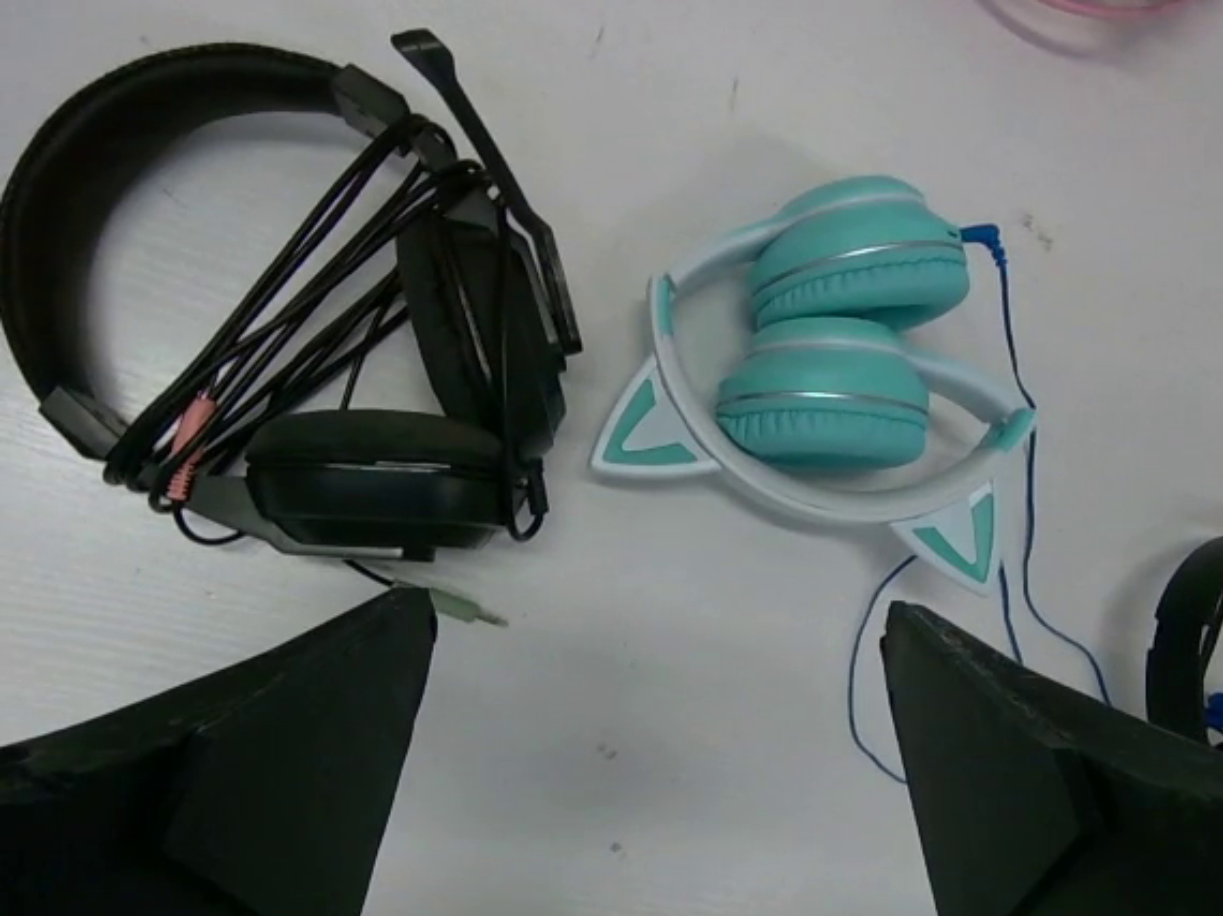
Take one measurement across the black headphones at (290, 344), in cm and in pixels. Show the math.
Real size ≈ 16.8 cm
Opposite edges: (271, 49), (305, 552)
Size in the image = √((305 - 271)² + (552 - 49)²) = 504 px
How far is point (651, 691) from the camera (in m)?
0.357
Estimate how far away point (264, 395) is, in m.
0.305
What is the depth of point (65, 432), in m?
0.261
